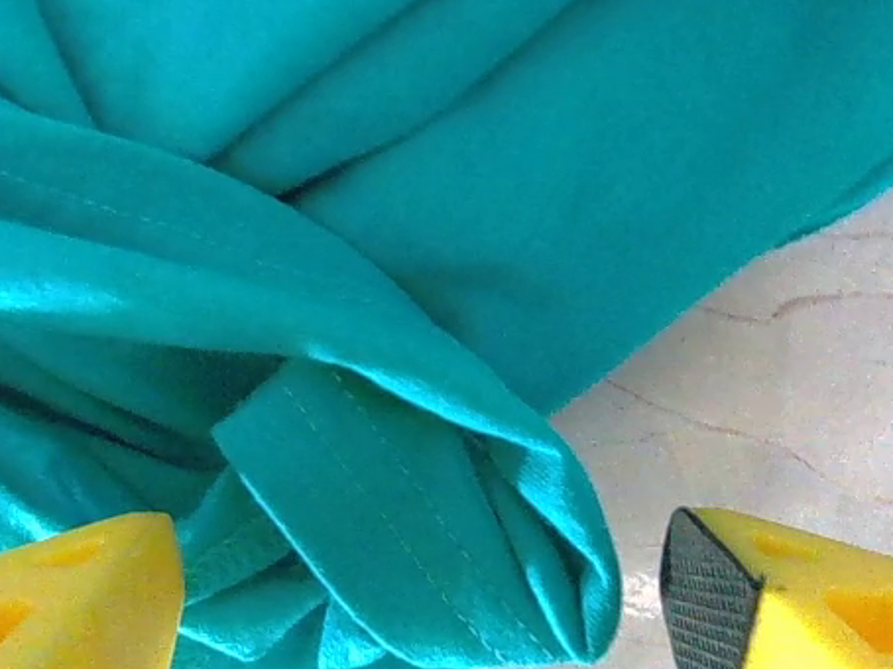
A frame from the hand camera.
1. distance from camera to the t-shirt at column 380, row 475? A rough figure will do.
10 centimeters
